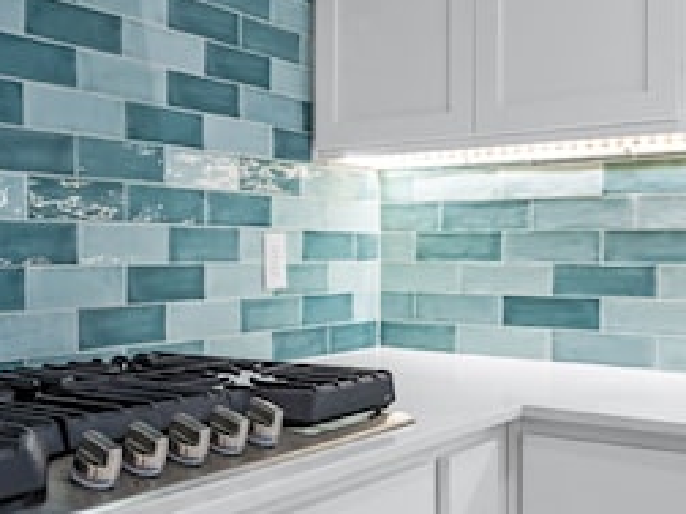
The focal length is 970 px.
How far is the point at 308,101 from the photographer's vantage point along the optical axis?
2211mm

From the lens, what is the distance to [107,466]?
2.99 ft

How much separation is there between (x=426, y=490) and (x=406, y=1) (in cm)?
110

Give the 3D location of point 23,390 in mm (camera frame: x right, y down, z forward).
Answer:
(-406, 169, 1188)

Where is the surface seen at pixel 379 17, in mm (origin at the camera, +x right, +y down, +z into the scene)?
(72, -514, 2112)

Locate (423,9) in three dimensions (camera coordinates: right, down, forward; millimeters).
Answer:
(160, -514, 2054)

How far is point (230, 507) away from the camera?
3.11ft

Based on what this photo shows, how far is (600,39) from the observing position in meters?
1.86

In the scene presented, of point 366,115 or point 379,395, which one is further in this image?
point 366,115

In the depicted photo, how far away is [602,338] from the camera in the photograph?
2155 millimetres

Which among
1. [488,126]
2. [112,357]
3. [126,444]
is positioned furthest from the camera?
[488,126]

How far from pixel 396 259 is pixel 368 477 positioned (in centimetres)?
120

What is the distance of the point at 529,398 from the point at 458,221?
2.40 feet

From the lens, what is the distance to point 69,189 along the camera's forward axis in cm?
158

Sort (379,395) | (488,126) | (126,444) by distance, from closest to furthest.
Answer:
(126,444) → (379,395) → (488,126)

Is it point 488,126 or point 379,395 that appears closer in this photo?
point 379,395

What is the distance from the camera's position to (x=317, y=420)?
1.24 meters

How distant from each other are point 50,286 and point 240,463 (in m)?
0.63

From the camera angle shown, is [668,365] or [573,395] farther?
[668,365]

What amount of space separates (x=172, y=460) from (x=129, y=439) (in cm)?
7

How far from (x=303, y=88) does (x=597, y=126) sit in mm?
665

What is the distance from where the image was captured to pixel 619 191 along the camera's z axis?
213cm

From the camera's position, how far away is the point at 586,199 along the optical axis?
85.4 inches
